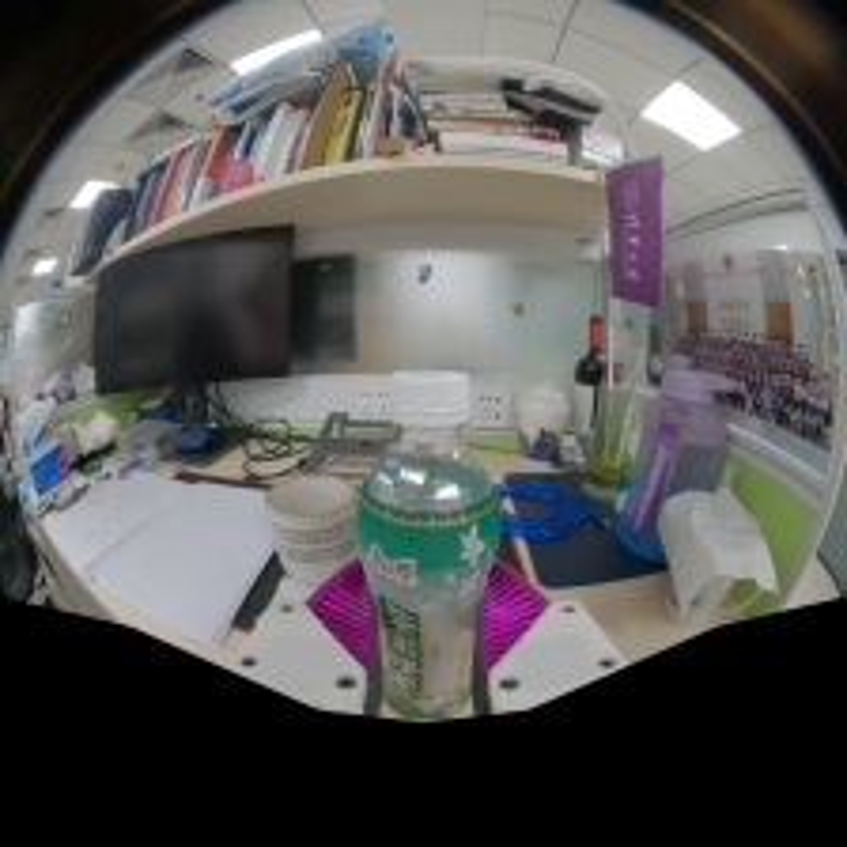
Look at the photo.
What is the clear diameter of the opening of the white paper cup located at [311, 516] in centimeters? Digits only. 8.0
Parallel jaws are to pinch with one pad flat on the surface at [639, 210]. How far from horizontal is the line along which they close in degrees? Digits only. 2
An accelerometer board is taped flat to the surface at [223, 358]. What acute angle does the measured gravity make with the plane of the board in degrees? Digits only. 1
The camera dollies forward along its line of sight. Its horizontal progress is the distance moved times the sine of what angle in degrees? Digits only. 74
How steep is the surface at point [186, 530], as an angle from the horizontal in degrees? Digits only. 1
